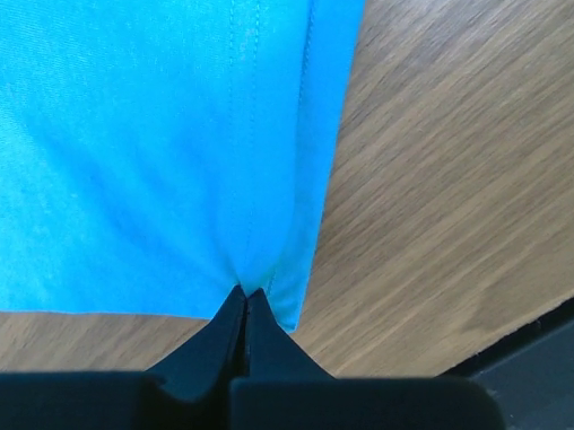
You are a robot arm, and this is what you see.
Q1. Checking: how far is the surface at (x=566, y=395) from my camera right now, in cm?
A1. Approximately 19.5 centimeters.

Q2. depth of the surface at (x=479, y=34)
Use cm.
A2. Approximately 12.0 centimeters.

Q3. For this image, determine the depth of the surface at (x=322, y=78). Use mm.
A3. Approximately 122 millimeters.

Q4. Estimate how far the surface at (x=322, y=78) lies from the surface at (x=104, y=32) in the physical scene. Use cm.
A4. Approximately 5.8 centimeters.

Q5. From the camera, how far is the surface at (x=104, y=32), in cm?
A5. Approximately 11.3 centimeters.

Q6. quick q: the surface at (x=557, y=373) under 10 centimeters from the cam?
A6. No.

